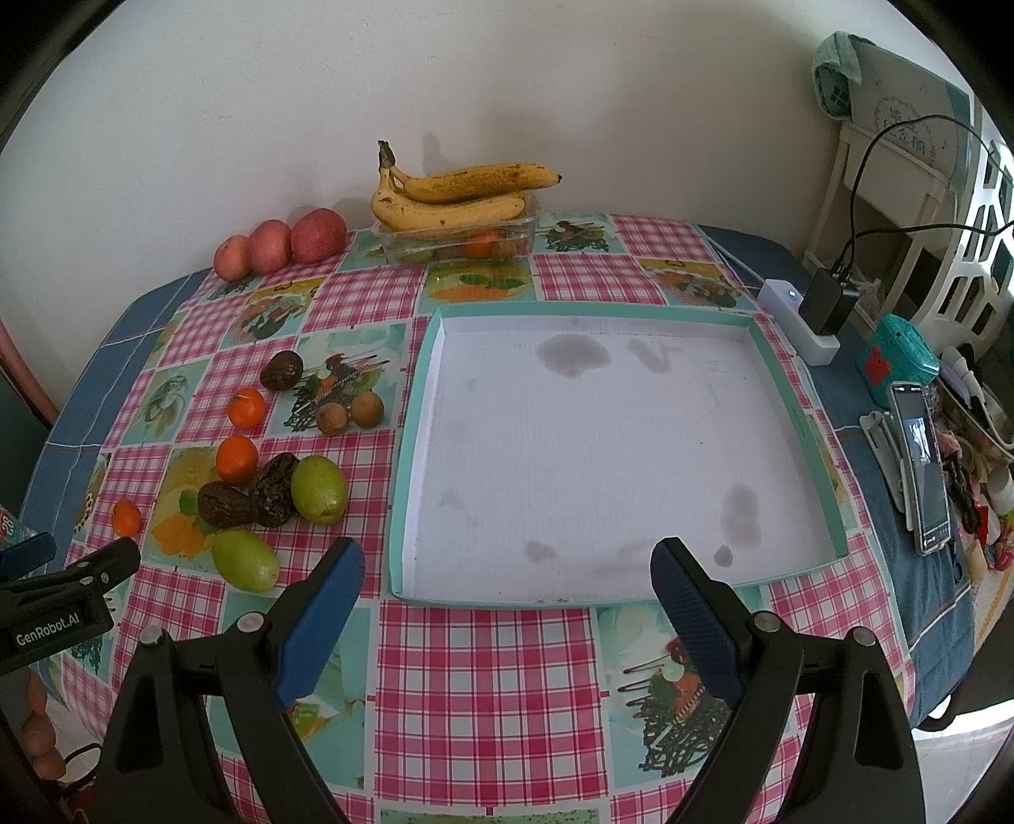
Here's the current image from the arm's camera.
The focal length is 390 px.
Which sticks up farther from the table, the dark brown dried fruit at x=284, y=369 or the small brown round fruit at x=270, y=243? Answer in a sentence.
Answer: The small brown round fruit is taller.
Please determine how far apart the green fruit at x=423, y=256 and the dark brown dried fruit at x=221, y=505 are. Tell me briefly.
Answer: Approximately 334 millimetres.
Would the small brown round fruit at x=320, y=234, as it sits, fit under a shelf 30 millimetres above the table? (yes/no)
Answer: no
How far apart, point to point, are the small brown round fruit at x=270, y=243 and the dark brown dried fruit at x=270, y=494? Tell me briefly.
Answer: Straight line: 399 millimetres.
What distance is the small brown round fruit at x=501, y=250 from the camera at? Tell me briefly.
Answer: Estimated at 395 millimetres.
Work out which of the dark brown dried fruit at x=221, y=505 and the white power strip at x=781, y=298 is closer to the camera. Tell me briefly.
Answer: Looks like the dark brown dried fruit.
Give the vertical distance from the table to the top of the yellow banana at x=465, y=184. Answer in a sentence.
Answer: It reaches 98 millimetres.
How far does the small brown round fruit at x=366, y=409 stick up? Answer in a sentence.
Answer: It's 19 millimetres tall.
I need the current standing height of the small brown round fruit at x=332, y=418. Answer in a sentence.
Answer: Its top is 20 millimetres up.
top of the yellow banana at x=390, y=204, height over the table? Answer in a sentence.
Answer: It reaches 85 millimetres.
